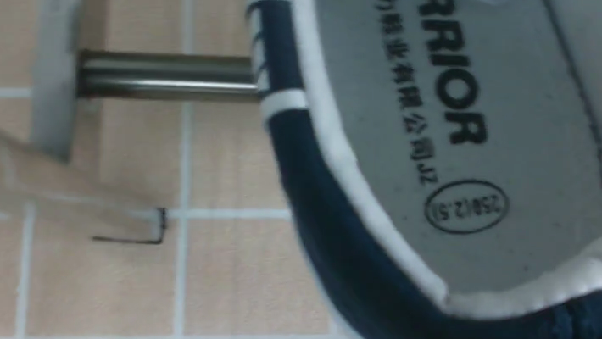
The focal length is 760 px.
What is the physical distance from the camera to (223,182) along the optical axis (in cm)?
24.6

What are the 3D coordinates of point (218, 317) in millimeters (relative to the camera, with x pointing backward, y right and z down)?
(-238, -25, 45)

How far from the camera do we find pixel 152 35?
0.26m

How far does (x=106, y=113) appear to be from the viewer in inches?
9.88

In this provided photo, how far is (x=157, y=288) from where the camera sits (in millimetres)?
240

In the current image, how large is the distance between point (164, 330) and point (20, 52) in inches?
4.00

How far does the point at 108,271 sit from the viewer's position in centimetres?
24.1

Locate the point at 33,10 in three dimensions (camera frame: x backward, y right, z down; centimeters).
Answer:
(-25.7, -8.8, -5.2)

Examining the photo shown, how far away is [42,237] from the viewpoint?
0.799 feet

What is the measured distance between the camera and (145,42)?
0.838 ft

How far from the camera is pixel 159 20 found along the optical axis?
257 mm

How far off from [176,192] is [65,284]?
0.141 feet

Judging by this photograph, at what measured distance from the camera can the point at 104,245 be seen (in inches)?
9.53

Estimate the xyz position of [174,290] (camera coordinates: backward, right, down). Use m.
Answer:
(-0.240, -0.039, 0.037)
